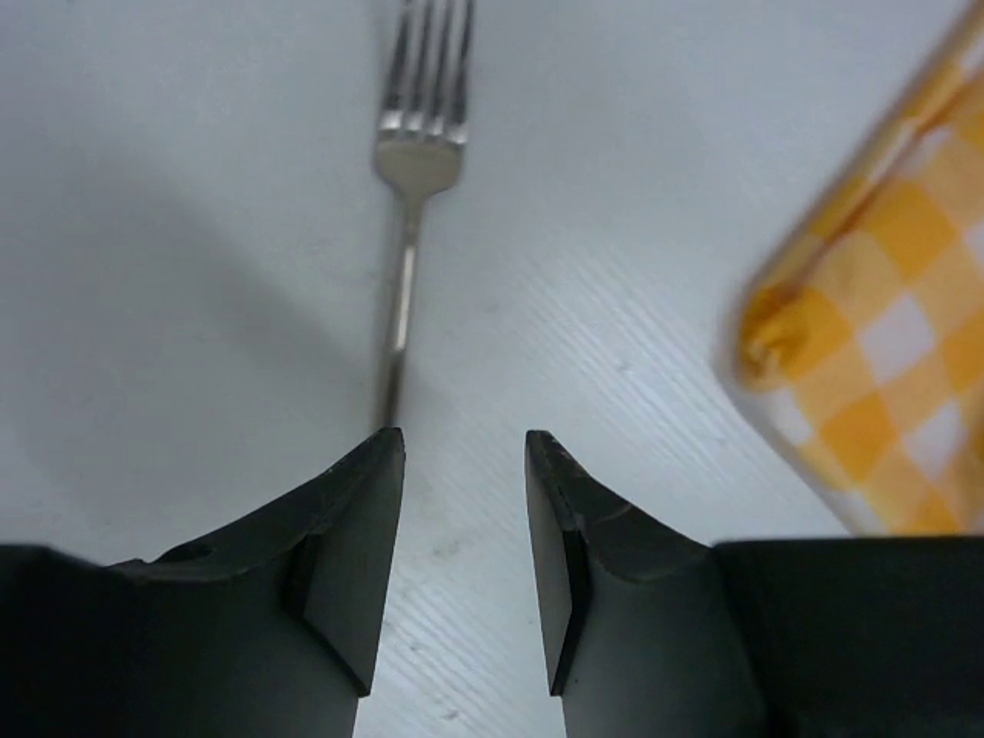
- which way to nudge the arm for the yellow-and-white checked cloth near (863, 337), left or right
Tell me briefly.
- Right for the yellow-and-white checked cloth.
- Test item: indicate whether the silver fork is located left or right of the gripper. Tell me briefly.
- My answer: left.
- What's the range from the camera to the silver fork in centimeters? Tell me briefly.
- Depth: 18.0 centimeters.
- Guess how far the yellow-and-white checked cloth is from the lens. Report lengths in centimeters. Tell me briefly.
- 19.7 centimeters.
